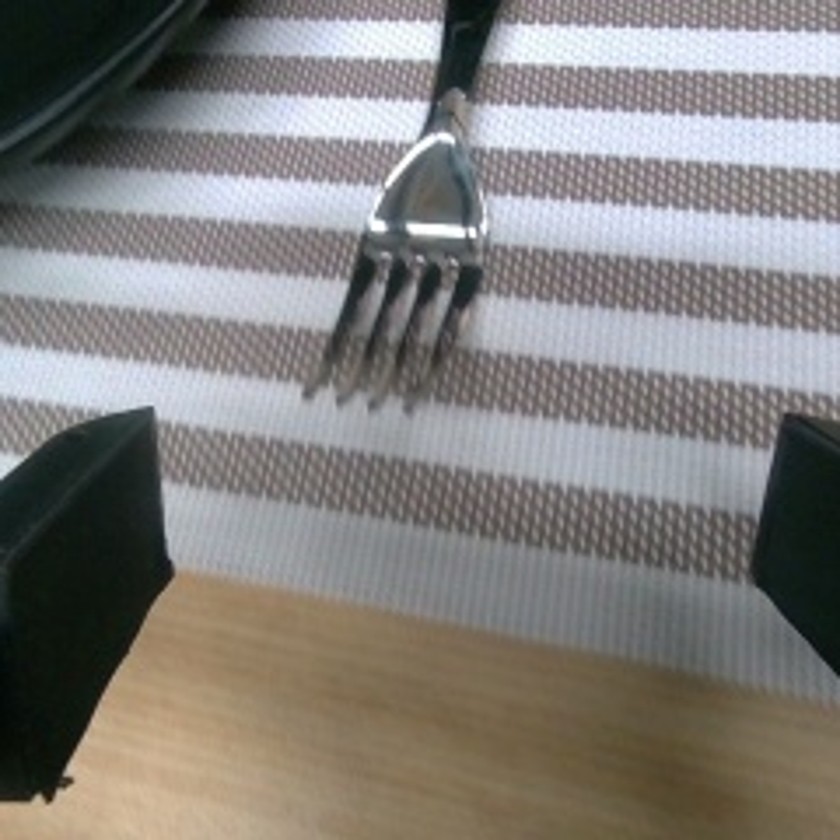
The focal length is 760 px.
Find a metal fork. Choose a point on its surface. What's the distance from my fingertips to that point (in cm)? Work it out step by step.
Where the fingertips would meet: pixel (443, 463), depth ≈ 11.2 cm
Metal fork: pixel (425, 239), depth ≈ 14.8 cm
Forward = object depth − fingertip depth = 14.8 − 11.2 = 3.6 cm
Right of the fingertips ≈ -0.1 cm
Down from the fingertips ≈ -4.2 cm
Straight-line distance = √(forward² + right² + down²) = √(3.6² + (-0.1)² + (-4.2)²) = 5.5 cm
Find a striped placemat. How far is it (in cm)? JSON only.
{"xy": [120, 285], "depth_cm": 15.8}
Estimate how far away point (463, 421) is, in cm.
13.5
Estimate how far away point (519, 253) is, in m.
0.145
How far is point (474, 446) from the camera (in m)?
0.133
